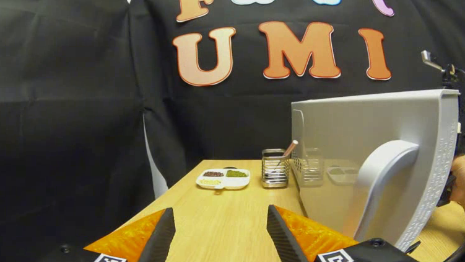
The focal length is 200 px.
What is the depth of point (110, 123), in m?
0.753
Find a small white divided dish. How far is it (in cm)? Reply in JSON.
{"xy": [223, 178], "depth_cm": 58.7}
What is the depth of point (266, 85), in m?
0.851
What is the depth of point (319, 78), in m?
0.789
